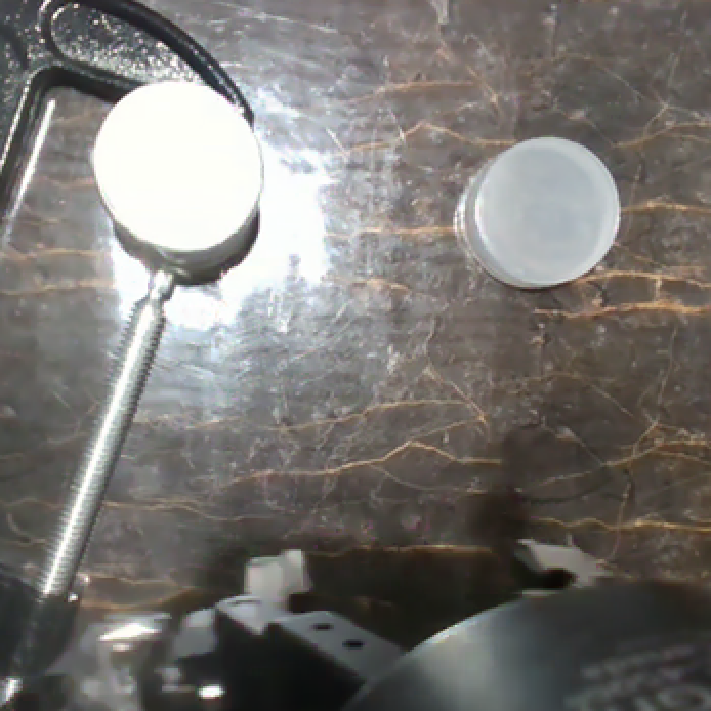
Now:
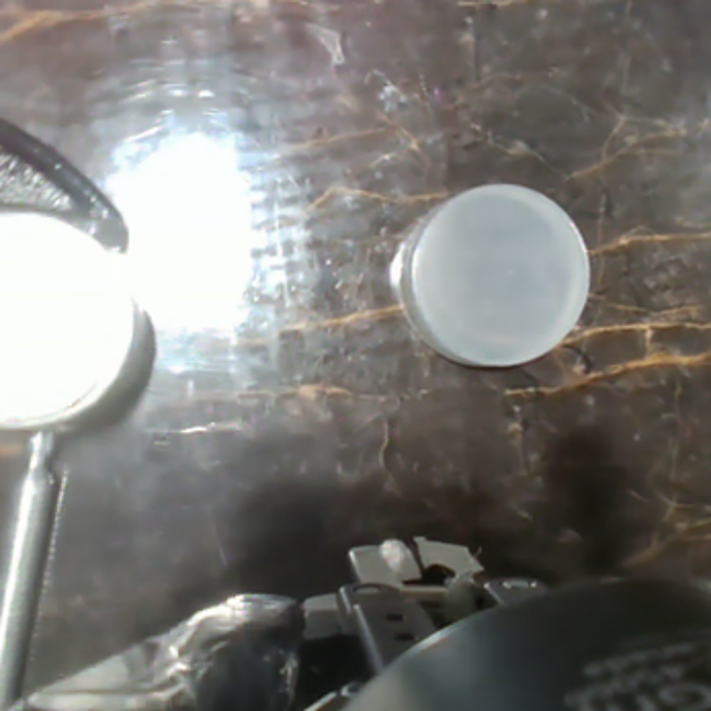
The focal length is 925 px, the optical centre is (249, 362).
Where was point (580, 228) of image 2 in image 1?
[618, 186]
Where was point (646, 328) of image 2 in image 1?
[657, 278]
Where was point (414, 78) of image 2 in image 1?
[502, 46]
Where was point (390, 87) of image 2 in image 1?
[482, 49]
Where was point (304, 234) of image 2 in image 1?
[393, 157]
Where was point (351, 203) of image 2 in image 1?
[435, 138]
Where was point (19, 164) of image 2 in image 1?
[178, 61]
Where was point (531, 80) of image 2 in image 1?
[597, 63]
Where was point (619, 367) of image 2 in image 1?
[630, 306]
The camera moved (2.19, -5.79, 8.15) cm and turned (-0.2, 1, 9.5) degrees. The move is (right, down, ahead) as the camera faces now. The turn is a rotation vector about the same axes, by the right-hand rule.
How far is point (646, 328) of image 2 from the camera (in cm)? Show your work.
Same point in image 1: (657, 278)
Lens distortion: small
Corrected for the turn = (657, 278) rotated by (0.2, -1, -9.5) degrees = (619, 211)
Disparity in y = 211 - 328 = -117 px
Pixels from centre = 211 - 362 = -151 px
Depth = (focal length * move down - pixels from centre * move ahead) / disparity = (925 * (-5.79) - (-151) * 8.15) / (-117) = (-5355.75 - (-1230.65)) / (-117) = -4125.1 / (-117) = 35.3 cm
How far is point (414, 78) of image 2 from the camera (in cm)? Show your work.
Same point in image 1: (502, 46)
Lens distortion: small
Corrected for the turn = (502, 46) rotated by (0.2, -1, -9.5) degrees = (430, 8)
Disparity in y = 8 - 78 = -70 px
Pixels from centre = 8 - 362 = -354 px
Depth = (focal length * move down - pixels from centre * move ahead) / disparity = (925 * (-5.79) - (-354) * 8.15) / (-70) = (-5355.75 - (-2885.1)) / (-70) = -2470.65 / (-70) = 35.3 cm
